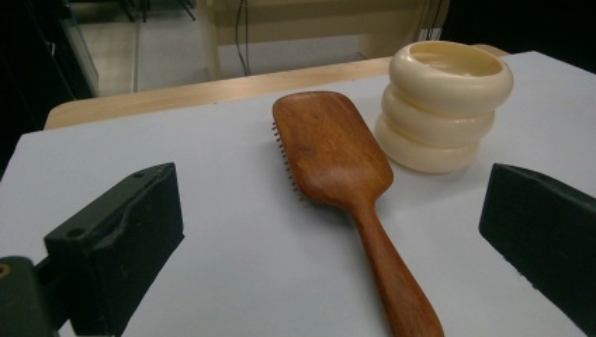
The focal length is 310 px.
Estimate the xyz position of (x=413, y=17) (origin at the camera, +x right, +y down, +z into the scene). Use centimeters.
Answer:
(64.7, -84.7, 169.6)

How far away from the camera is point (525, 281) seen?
21.9 centimetres

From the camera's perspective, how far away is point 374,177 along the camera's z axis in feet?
0.789

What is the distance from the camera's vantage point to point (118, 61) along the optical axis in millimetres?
2148

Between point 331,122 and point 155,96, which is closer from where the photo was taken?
point 331,122

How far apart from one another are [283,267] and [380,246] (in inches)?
2.76

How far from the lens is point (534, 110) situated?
1.334 ft

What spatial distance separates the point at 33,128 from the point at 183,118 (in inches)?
39.90

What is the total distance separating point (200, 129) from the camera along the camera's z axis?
0.340 metres

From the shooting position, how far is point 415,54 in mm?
291

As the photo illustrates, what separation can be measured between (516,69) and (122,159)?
59.4 cm

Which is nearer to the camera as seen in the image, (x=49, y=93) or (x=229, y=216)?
(x=229, y=216)

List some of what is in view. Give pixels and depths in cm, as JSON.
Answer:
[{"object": "hairbrush", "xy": [345, 184], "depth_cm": 23.4}, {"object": "cup", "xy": [442, 106], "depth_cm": 24.6}]

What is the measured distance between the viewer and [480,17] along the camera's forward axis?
1.143 m

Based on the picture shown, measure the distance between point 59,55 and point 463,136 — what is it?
1.482 meters

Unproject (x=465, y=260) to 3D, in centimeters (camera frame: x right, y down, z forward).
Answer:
(12.7, 6.9, 23.0)

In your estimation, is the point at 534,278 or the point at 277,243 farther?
the point at 277,243

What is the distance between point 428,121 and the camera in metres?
0.261
